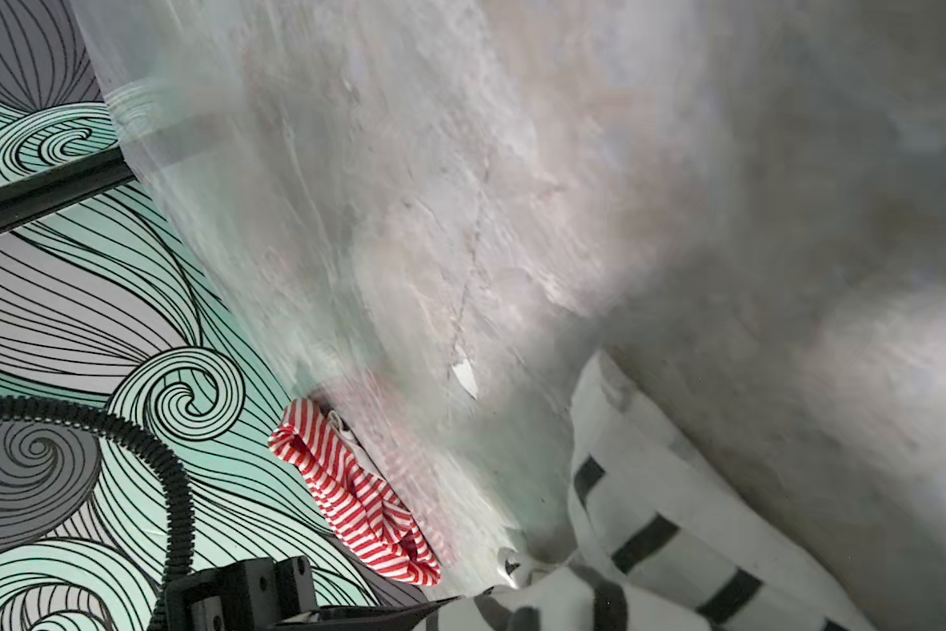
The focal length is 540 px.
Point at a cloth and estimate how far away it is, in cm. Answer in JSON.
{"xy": [360, 504], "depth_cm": 46.2}
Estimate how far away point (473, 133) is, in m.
0.12
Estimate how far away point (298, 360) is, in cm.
46.8
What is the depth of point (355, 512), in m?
0.46
